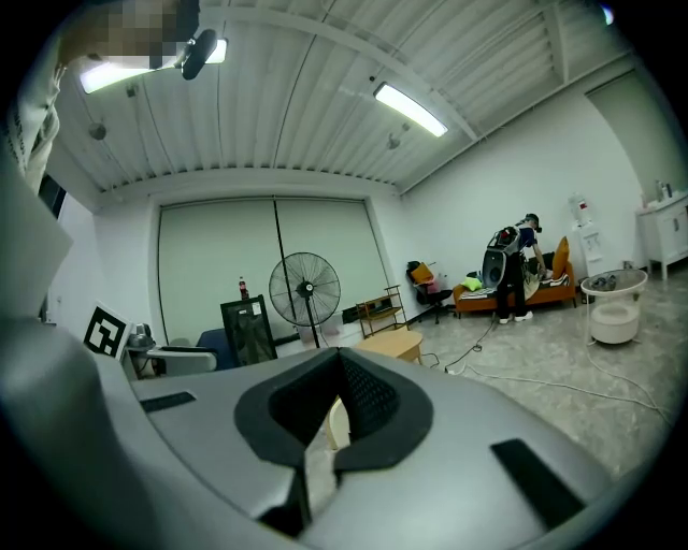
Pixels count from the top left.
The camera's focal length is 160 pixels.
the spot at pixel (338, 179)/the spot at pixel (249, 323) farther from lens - the spot at pixel (338, 179)
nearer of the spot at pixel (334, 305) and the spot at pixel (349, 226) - the spot at pixel (334, 305)
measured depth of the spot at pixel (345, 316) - 8.1 feet
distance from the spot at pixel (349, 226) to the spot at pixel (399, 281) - 4.4 feet
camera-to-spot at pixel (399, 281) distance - 9.3 feet
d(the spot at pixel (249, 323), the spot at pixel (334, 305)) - 2.8 feet
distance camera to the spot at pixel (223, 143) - 4.5 feet
